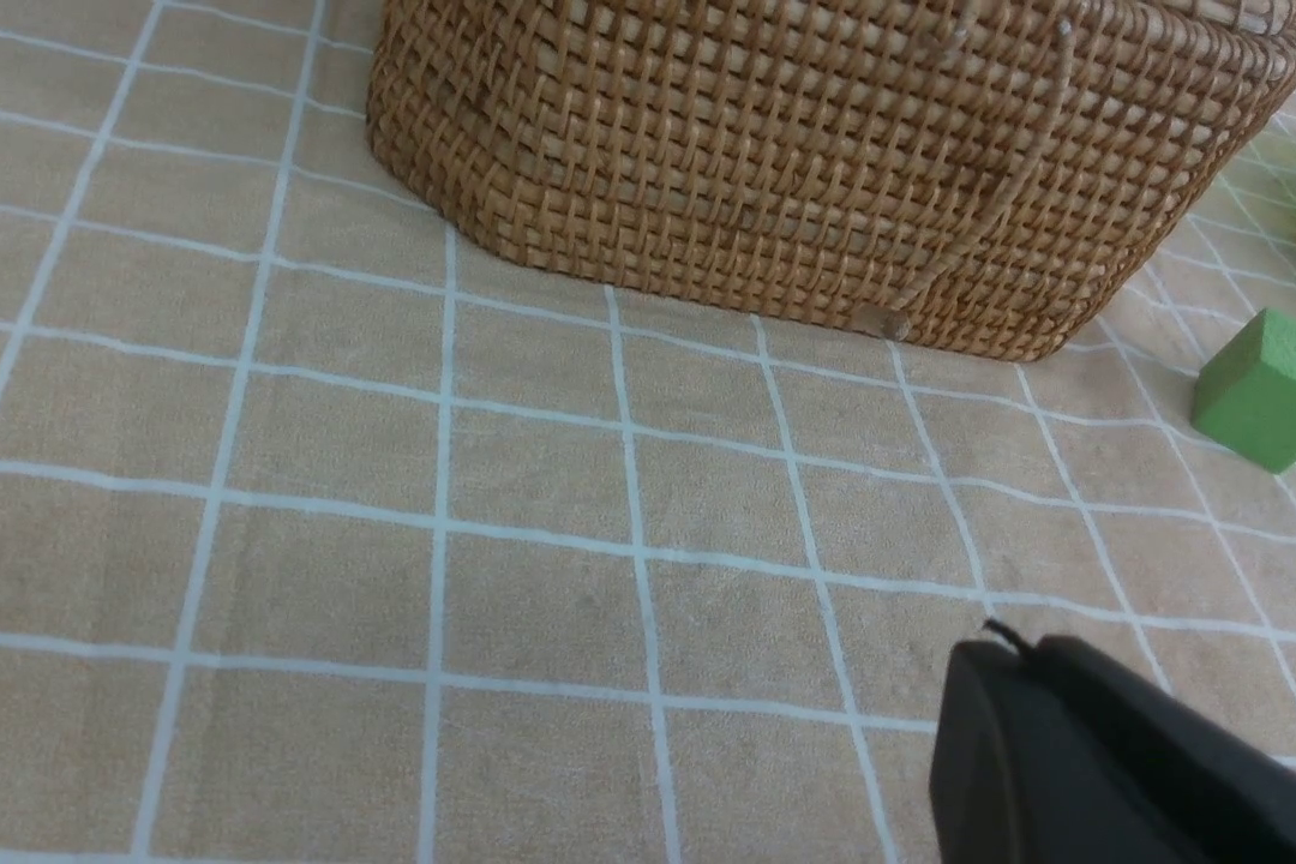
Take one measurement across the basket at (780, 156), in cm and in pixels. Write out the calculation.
Physical span ~ 23.4 cm
Opposite edges: (397, 180), (1212, 180)
Span in pixels = 1212 - 397 = 815 px
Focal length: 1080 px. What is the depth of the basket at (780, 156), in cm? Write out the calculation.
Distance from the camera = focal length * physical span / span in pixels = 1080 * 23.4 / 815 = 31.0 cm
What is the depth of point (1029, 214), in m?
0.306
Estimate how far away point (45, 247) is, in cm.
26.6
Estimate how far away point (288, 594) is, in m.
0.221
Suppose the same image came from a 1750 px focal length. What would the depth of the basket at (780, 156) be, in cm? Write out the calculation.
Distance from the camera = focal length * physical span / span in pixels = 1750 * 23.4 / 815 = 50.2 cm
